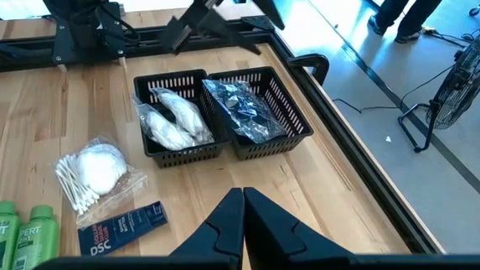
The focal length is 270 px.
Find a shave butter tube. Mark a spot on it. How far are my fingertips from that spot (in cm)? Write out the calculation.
Where the fingertips would meet: pixel (247, 196), depth ≈ 10.9 cm
Shave butter tube: pixel (110, 234), depth ≈ 30.9 cm
Ahead = object depth - fingertip depth = 30.9 - 10.9 = 20.0 cm
Right of the fingertips ≈ -13.8 cm
Down from the fingertips ≈ 7.8 cm
Straight-line distance = √(ahead² + right² + down²) = √(20.0² + (-13.8)² + 7.8²) = 25.5 cm
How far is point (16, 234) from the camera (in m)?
0.30
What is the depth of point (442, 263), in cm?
3.5
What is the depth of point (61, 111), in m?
0.44
